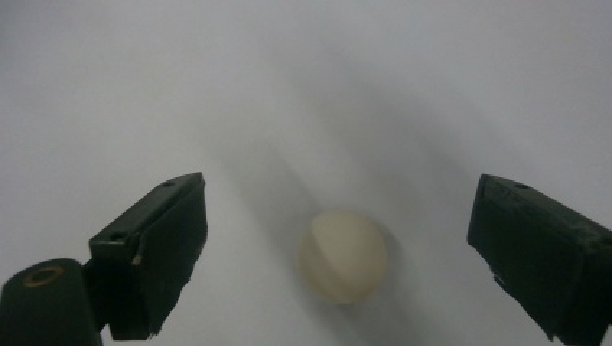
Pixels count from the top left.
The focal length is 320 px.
Input: Quick one: is the pale cream ball at (x=341, y=248) under 0.059 metres wide?
Output: Yes.
Input: Range to the pale cream ball at (x=341, y=248)? Reply in plain English.
Output: Looks like 0.125 metres.
